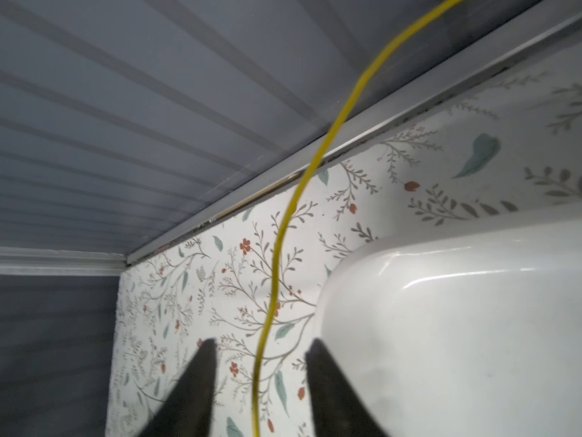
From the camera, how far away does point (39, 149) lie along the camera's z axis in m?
0.211

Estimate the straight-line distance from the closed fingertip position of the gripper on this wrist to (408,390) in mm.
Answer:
116

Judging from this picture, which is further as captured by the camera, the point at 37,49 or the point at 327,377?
the point at 37,49

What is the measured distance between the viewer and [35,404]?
0.455 metres

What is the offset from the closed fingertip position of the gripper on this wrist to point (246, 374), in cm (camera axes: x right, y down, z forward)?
(-3.5, 10.4, 15.9)

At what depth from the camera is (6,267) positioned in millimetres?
458

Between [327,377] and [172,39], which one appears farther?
[172,39]

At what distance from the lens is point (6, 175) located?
9.42 inches

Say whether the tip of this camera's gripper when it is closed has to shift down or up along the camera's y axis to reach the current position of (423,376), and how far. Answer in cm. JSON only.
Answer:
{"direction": "down", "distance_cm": 3.9}

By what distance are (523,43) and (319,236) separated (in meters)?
0.173

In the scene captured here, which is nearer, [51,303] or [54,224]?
[54,224]

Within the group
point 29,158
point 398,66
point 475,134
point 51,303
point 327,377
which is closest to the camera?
point 327,377

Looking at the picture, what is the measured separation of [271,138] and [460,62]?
0.159 metres

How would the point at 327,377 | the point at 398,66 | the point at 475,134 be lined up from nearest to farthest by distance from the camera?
the point at 327,377
the point at 475,134
the point at 398,66

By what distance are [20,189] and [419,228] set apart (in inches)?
17.08

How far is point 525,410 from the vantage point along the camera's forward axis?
0.432ft

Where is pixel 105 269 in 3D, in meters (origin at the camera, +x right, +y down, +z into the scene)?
(-0.488, 0.126, 0.593)

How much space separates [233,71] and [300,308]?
0.625ft

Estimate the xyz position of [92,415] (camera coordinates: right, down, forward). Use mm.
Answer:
(-457, 426, 521)

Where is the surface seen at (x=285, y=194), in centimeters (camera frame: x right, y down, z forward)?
(-0.8, -2.3, 25.5)

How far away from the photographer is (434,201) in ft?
0.552

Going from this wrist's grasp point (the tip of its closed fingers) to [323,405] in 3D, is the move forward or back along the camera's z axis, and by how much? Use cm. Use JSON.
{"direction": "back", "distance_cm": 2.7}

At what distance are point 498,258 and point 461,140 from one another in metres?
0.073

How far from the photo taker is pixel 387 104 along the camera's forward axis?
0.704 feet

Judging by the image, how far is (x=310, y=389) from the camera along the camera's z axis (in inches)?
3.15

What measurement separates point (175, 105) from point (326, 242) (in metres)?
0.168

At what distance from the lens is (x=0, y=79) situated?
0.473ft
